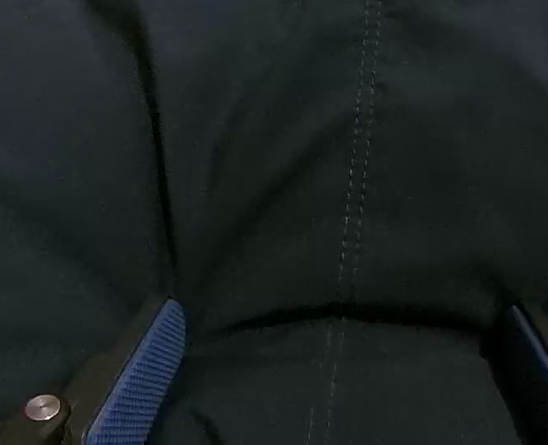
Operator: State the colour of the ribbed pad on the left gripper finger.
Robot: Blue
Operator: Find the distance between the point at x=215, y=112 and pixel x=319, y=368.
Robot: 6.7 cm
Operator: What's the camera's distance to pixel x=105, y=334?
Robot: 11.3 cm
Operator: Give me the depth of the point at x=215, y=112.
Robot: 12.5 cm
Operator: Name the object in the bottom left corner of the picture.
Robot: A gripper finger
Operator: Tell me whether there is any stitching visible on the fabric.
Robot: Yes, a double line of stitching runs down the fabric.
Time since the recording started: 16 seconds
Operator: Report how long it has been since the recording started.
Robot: It has been 16 seconds since the recording started.
